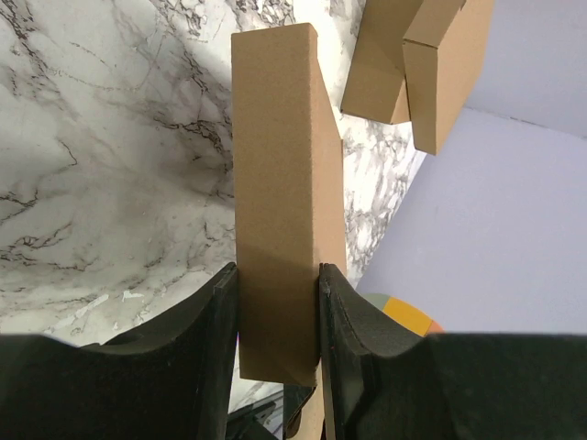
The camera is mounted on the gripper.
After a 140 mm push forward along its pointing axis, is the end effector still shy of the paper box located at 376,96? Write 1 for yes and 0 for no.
1
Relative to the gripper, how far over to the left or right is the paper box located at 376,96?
Right 9.2 cm.
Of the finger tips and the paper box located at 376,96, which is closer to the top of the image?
The paper box located at 376,96.
